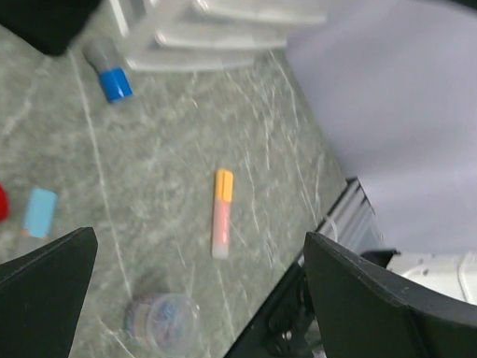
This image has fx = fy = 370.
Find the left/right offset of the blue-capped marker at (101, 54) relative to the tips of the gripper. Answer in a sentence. To line the gripper up with the blue-capped marker at (101, 54), it needs to move 11.7 centimetres left.
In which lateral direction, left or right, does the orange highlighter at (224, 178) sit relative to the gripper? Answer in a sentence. To bring the tool in line with the orange highlighter at (224, 178), nudge it right.
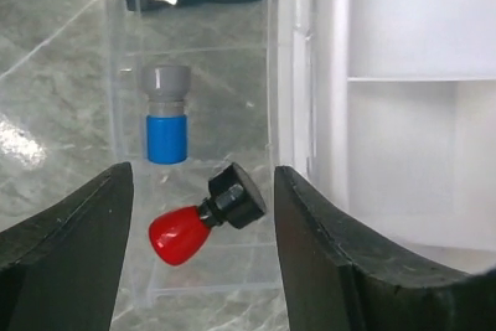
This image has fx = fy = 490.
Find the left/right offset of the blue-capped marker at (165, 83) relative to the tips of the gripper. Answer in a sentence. To line the gripper up with the blue-capped marker at (165, 83), it needs to move 2.9 centimetres left.
